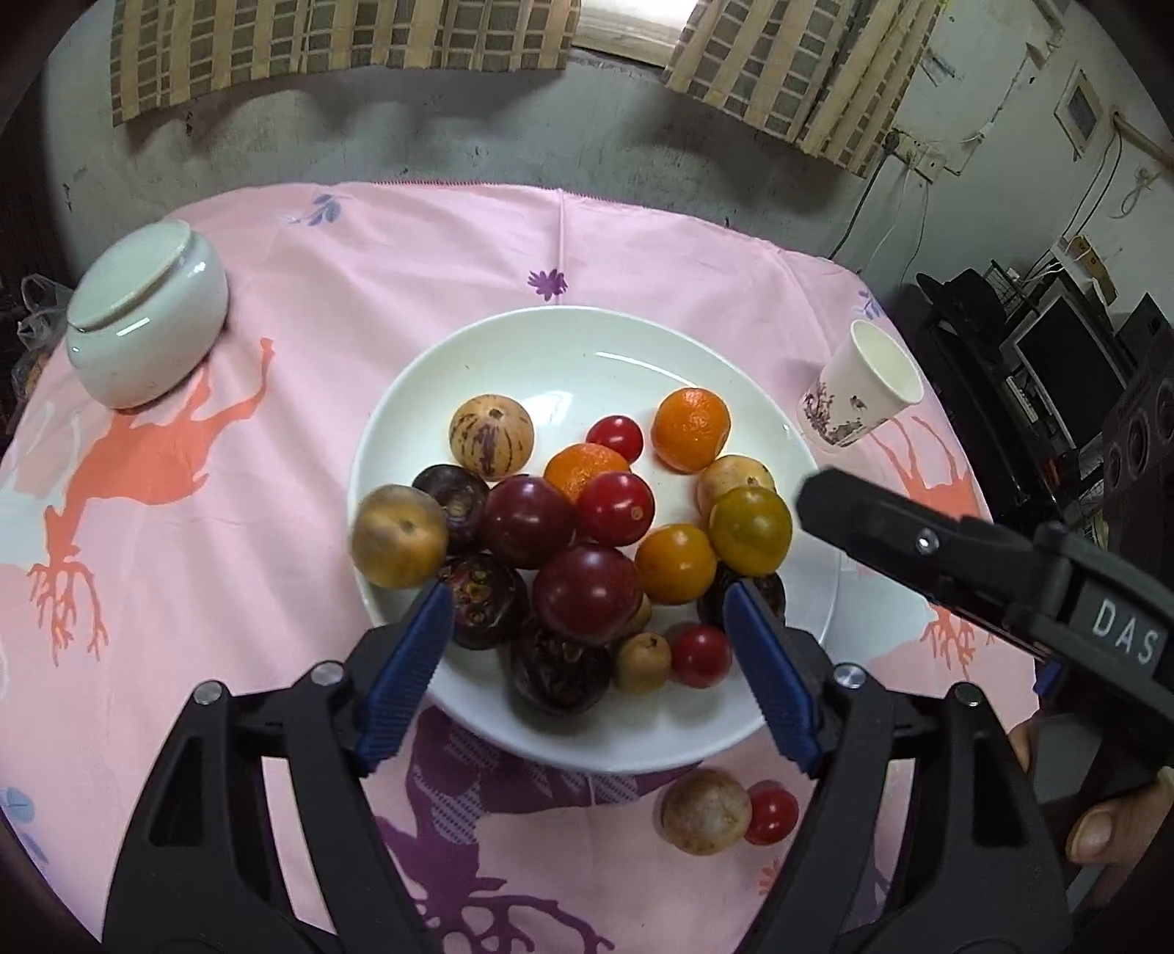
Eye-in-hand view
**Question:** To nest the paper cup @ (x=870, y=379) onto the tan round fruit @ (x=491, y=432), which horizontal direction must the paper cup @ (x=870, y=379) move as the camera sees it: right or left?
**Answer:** Left.

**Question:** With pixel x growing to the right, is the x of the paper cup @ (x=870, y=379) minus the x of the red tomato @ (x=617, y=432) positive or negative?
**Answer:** Positive.

